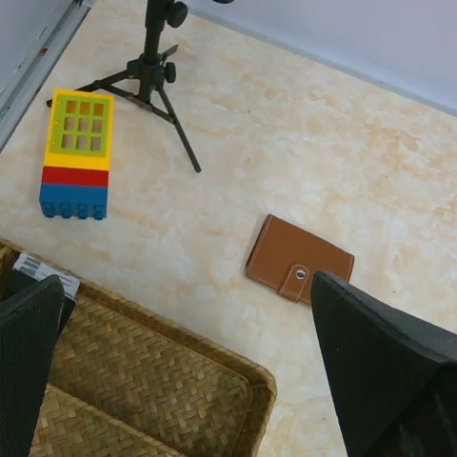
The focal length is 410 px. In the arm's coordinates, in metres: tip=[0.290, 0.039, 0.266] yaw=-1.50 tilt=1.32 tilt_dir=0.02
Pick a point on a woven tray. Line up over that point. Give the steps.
Woven tray: pixel (160, 366)
Going straight down, the gripper lands at: (137, 368)
Gap right in the image ≈ 0.021 m
Gap up in the image ≈ 0.004 m
Image right, in the arm's axes = (cos(yaw), sin(yaw)) = (cos(-1.50), sin(-1.50)) = (0.071, -0.997)
Image up, in the arm's axes = (-sin(yaw), cos(yaw)) = (0.997, 0.071)
Move = gap right × image right + gap up × image up = 0.021 × (0.071, -0.997) + 0.004 × (0.997, 0.071) = (0.005, -0.021) m
Target = tip + move = (0.290, 0.039) + (0.005, -0.021) = (0.295, 0.018) m
Length of the move = √(0.005² + (-0.021)²) = 0.022 m
Lined up before moving (within 0.02 m)? 0.022 ≥ 0.02, so no
